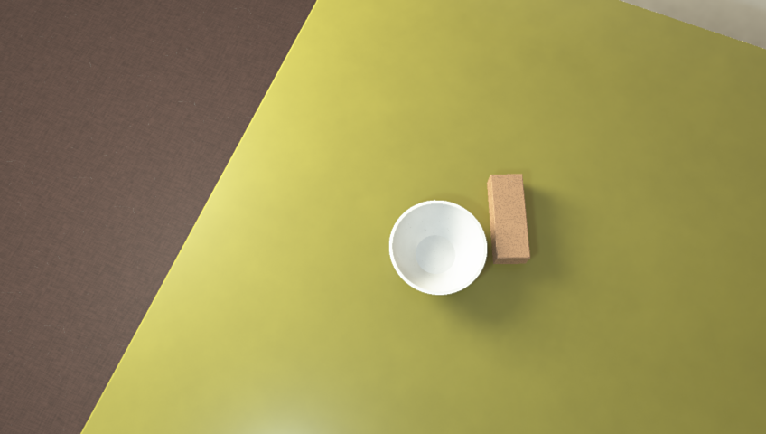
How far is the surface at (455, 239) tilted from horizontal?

43°.

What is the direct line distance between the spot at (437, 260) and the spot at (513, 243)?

7.5 centimetres.

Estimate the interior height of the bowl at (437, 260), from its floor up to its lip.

2.9 centimetres.

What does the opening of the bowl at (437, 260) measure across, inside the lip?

8.7 centimetres.

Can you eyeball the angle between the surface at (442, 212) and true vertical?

37°.

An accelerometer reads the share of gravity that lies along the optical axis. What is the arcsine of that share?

71°.

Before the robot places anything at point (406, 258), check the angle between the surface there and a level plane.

46°.

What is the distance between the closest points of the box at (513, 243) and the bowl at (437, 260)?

1.3 centimetres.

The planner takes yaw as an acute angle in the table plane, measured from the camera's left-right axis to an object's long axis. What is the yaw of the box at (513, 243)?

89°.

